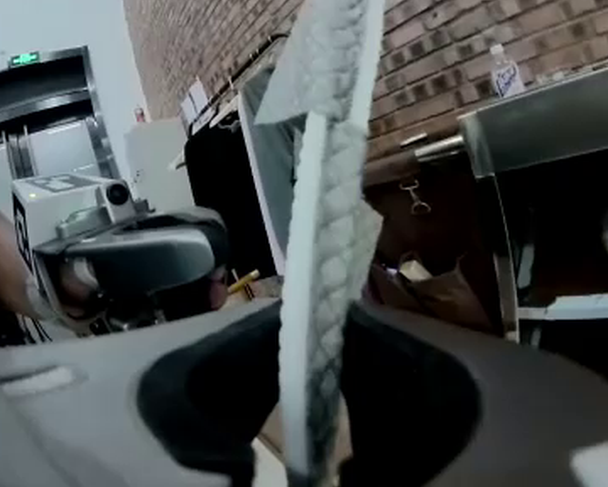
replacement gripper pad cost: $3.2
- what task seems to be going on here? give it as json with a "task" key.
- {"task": "holding or moving a pale, textured strip-like object with the gripper"}
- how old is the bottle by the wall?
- can't tell from the photo
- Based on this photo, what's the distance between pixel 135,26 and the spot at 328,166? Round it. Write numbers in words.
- Three hundred forty centimetres.
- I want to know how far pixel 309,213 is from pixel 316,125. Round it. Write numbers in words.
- Three centimetres.
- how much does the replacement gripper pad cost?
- $3.2
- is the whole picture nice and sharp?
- no, it's rather soft and blurry, especially in the darker areas.
